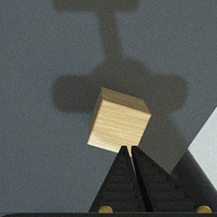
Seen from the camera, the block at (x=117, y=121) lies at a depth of 21.9 centimetres.
